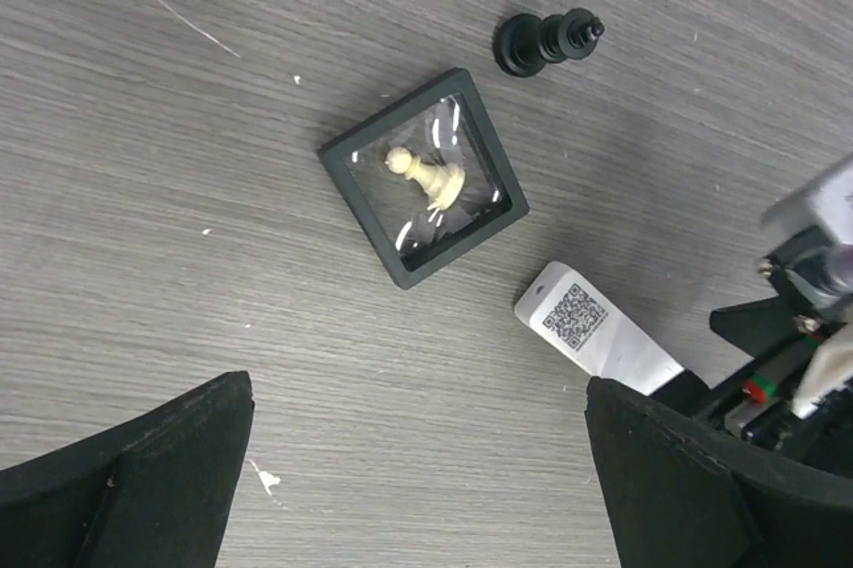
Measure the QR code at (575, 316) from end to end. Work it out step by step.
Physical size ≈ 2.5 cm
Edge pixels: (560, 337), (591, 298)
Apparent size = √((591 - 560)² + (337 - 298)²) = 50 px
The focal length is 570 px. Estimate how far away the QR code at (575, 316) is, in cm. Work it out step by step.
Depth = focal length × physical size / apparent size = 570 × 2.5 / 50 = 28.5 cm
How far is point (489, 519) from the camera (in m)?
0.34
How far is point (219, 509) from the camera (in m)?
0.13
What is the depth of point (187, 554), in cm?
11.0
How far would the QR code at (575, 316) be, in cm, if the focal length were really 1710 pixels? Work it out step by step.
Depth = focal length × physical size / apparent size = 1710 × 2.5 / 50 = 85.5 cm
